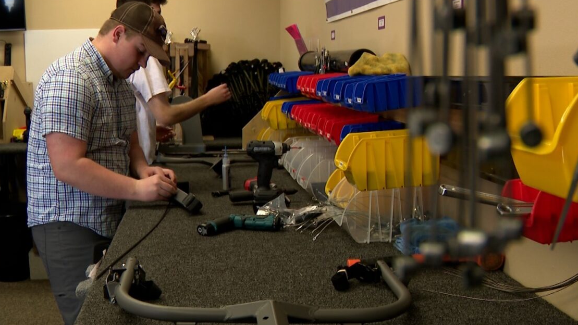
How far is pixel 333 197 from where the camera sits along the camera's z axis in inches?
65.7

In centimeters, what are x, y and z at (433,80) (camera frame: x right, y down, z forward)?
(10, -6, 40)

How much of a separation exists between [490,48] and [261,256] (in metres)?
1.16

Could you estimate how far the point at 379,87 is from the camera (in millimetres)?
1394

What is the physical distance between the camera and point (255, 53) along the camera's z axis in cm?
485

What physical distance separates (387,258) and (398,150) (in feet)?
0.90

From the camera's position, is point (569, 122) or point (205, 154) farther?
point (205, 154)

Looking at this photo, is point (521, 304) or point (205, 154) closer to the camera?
point (521, 304)

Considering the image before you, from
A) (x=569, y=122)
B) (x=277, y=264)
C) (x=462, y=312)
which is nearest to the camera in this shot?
(x=569, y=122)

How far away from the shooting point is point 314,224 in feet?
5.56

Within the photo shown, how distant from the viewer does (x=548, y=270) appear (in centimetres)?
118

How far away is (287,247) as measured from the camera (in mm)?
1513

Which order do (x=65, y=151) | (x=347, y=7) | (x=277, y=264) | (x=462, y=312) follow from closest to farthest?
(x=462, y=312), (x=277, y=264), (x=65, y=151), (x=347, y=7)

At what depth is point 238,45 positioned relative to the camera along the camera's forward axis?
482 cm

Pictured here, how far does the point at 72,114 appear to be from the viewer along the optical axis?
1.64 m

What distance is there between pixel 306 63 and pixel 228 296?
1.90 m

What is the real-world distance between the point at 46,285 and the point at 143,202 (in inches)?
84.5

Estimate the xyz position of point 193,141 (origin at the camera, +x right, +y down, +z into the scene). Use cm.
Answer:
(-57, -12, 334)

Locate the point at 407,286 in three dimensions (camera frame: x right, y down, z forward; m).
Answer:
(0.26, 0.27, 1.23)

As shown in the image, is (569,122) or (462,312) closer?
(569,122)

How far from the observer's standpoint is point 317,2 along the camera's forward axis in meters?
3.35

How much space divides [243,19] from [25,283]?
8.76 ft

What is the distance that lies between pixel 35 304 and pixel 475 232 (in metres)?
3.54
